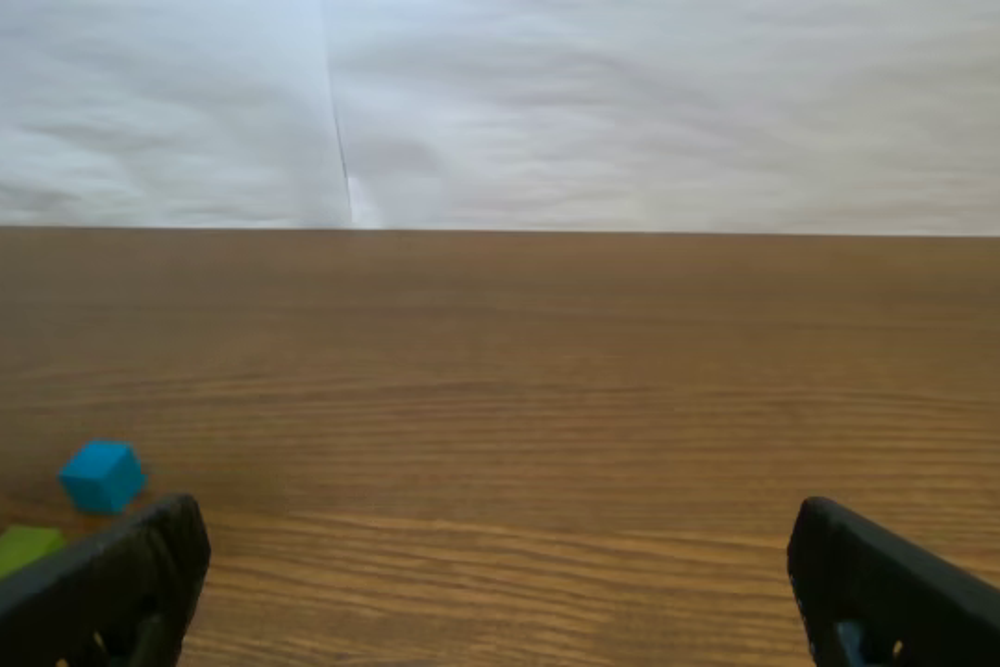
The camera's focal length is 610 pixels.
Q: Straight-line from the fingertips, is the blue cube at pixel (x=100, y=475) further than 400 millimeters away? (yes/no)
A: no
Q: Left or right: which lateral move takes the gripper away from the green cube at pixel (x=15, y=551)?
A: right
